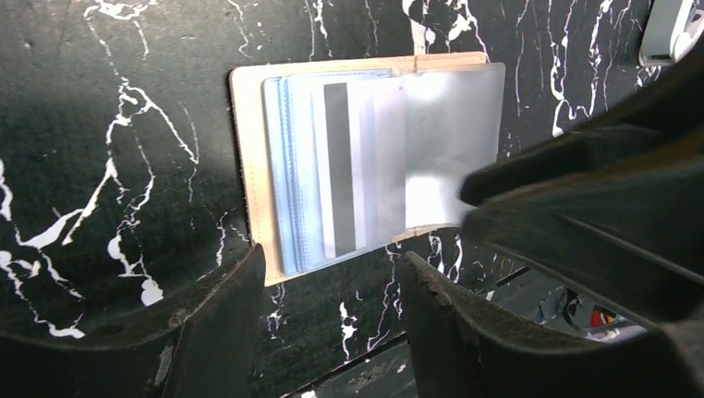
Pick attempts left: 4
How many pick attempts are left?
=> 4 pick attempts
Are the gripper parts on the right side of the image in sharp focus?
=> No, the dark gripper parts on the right are blurry.
Need to know if the surface at (534, 35) is further from the camera than the card holder at (248, 167).
=> yep
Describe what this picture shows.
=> An open wallet or card holder with a clear plastic sleeve lies on a dark surface with white veins, with black gripper parts in the foreground.
Please tell me the depth of the surface at (459, 2) as seen from the camera. Answer in a sentence.
=> Relative to the camera, the surface at (459, 2) sits at a depth of 230mm.
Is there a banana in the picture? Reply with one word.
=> No
